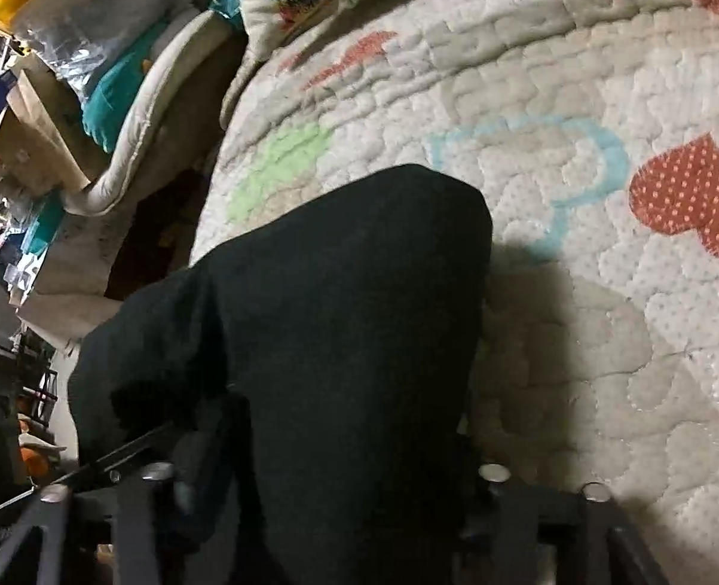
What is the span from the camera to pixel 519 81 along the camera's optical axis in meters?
0.159

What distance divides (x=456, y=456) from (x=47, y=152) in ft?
3.148

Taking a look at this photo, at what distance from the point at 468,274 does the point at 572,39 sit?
0.170 metres

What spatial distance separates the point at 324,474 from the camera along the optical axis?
83mm

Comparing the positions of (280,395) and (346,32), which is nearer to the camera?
(280,395)

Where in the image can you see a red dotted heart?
[698,197]

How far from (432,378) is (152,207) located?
1258 millimetres

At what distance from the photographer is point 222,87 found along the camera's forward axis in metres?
0.443

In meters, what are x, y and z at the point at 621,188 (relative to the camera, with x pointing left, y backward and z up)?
(-0.106, -0.115, 0.042)

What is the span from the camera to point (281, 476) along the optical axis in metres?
0.088

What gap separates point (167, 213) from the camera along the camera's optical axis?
1.103m

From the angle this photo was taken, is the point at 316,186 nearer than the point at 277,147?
Yes

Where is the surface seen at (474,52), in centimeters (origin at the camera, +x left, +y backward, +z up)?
(-7.2, -17.7, 14.2)

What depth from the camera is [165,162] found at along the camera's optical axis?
1.715ft

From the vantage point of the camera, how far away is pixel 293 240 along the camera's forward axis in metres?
0.121

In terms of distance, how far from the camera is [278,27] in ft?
0.890

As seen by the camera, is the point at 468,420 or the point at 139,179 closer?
the point at 468,420

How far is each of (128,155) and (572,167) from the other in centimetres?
61.9
